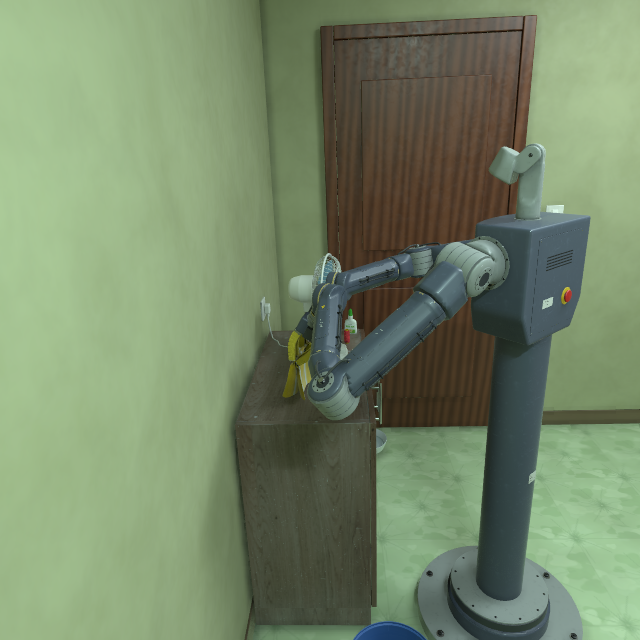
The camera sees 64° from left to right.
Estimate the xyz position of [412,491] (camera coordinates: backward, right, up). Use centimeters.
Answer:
(-241.8, 44.1, -81.7)

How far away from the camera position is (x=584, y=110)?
7.813 ft

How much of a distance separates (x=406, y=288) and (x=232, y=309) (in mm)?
1317

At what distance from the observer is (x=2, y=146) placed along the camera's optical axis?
518 millimetres

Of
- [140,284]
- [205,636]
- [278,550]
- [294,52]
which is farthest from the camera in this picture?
[294,52]

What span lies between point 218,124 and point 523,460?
4.317 ft

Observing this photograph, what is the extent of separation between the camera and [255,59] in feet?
7.006

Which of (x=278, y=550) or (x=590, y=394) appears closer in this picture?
(x=278, y=550)

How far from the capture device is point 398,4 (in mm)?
2267

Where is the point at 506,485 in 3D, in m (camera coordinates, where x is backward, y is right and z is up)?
(-1.527, 0.561, -0.498)

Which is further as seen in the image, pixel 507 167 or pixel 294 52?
pixel 294 52

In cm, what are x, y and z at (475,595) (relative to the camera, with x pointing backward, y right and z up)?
(-169.1, 51.8, -91.8)

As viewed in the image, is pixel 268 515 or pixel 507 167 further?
pixel 268 515

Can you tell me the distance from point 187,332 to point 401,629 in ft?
3.498

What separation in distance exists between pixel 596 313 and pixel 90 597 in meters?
2.729

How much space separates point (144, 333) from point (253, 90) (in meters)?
1.528

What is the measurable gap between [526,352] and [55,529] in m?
1.182

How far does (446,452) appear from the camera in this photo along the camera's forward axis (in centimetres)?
270.7

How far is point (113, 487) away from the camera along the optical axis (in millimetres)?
745

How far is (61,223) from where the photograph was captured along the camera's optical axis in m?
0.624

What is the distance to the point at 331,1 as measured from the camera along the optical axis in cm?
227.2

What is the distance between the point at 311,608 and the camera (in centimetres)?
174.0

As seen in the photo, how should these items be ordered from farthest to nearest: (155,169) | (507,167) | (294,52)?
(294,52)
(507,167)
(155,169)
